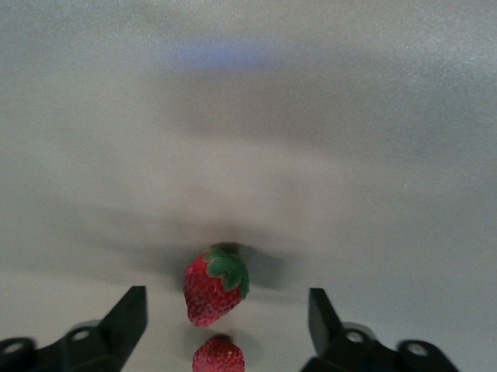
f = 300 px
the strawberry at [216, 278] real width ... 1.4 inches
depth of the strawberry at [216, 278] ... 5.5 inches
